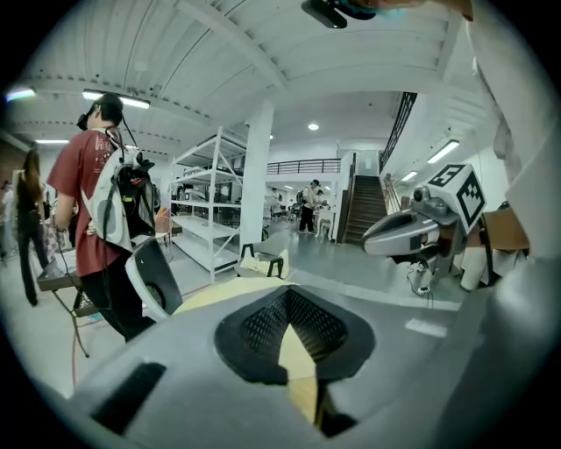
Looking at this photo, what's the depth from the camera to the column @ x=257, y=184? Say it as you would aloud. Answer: one hundred seventy-five centimetres
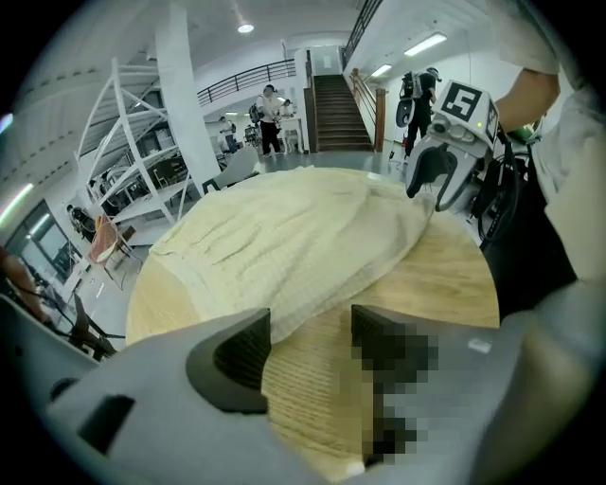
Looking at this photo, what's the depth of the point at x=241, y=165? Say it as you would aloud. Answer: one hundred one centimetres
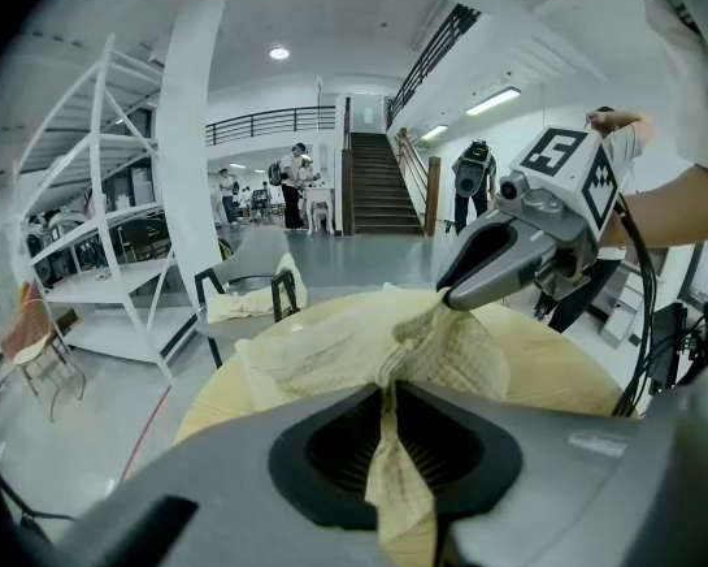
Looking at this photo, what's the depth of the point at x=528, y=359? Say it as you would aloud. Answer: twenty-two centimetres
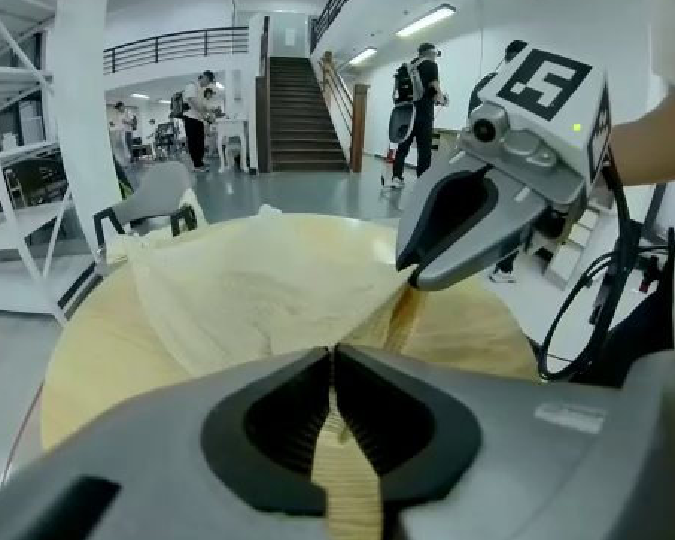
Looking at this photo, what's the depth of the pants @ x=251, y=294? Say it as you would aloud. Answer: twenty-eight centimetres
